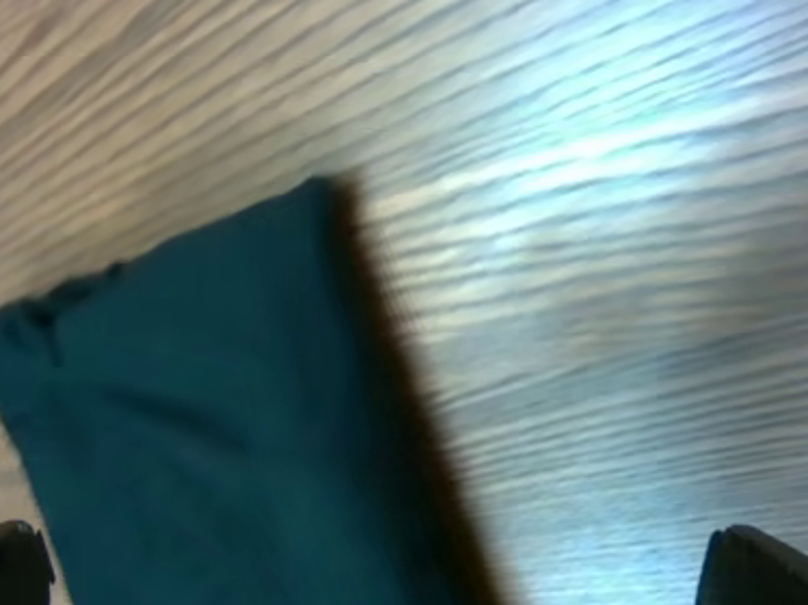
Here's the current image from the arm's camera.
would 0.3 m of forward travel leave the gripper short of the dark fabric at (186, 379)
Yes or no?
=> no
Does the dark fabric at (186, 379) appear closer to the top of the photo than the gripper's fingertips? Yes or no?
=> yes
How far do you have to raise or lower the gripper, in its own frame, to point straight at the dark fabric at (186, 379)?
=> down: 0.059 m
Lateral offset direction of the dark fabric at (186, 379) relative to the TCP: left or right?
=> left
